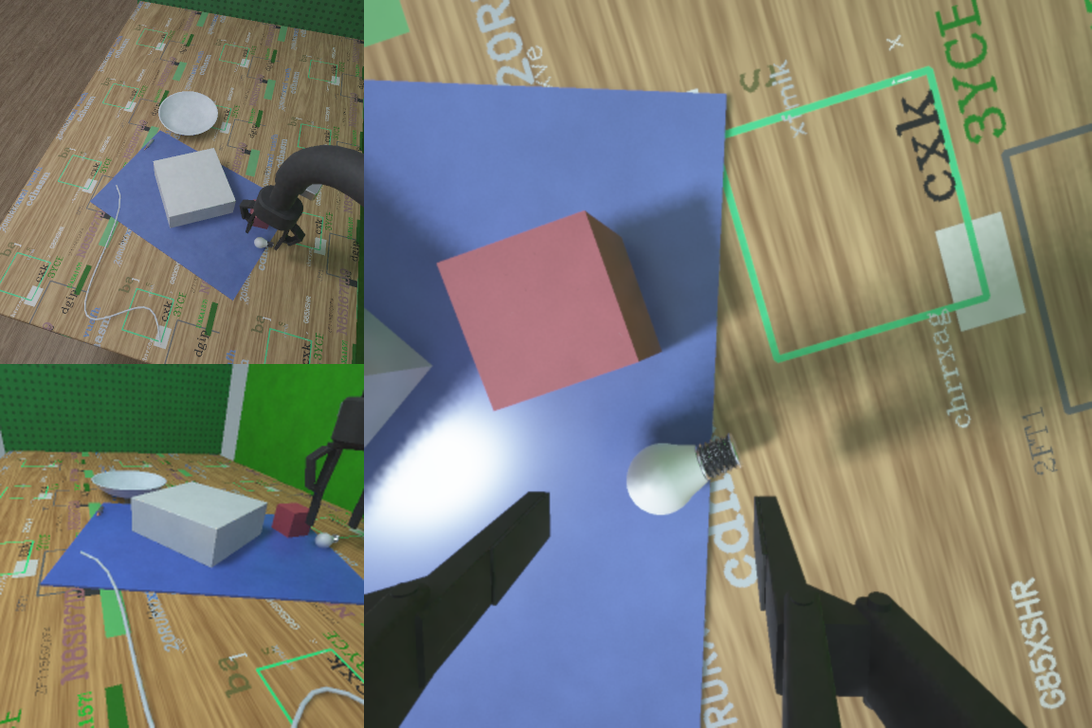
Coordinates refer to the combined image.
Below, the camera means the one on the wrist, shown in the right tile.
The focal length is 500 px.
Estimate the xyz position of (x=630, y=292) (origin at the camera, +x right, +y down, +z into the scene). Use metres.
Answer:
(-0.034, -0.025, 0.173)

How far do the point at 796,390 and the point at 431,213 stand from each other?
15.8cm

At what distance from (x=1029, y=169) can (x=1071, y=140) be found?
0.062 feet

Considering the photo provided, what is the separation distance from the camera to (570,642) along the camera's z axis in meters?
0.20

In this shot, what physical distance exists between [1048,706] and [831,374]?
0.17 meters

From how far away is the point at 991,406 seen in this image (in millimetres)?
197

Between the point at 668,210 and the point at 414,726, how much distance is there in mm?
240

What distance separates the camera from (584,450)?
7.80 inches

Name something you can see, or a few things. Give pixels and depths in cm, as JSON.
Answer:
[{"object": "cube", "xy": [549, 309], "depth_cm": 14.7}, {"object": "bulb", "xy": [678, 472], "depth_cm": 17.5}]

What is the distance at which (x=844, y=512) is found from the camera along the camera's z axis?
20.2cm

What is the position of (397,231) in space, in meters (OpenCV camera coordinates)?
(-0.128, -0.051, 0.192)

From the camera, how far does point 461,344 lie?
195 millimetres

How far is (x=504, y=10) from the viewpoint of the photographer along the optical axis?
18.7cm

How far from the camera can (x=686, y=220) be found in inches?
7.46

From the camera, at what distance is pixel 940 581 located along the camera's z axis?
20.4 cm
